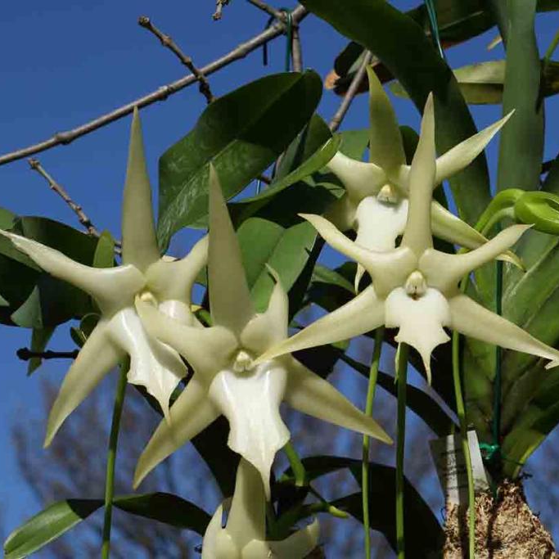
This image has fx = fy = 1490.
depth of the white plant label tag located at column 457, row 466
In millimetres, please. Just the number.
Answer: 855
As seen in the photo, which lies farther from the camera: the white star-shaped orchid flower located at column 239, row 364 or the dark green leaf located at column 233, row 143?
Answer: dark green leaf
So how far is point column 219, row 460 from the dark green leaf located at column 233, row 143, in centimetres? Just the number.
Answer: 18.7
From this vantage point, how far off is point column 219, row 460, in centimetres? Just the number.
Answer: 87.5
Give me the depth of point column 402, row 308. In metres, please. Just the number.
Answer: 0.650
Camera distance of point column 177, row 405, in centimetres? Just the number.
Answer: 64.7
